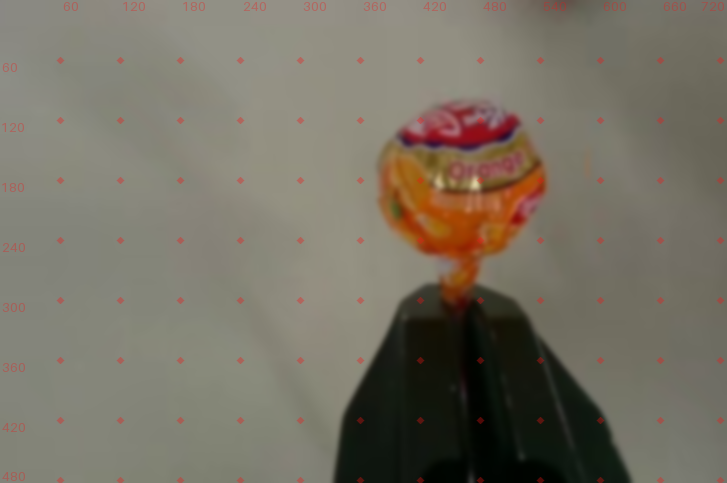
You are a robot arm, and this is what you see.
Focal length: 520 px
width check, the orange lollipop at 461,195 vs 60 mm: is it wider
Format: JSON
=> {"value": false}
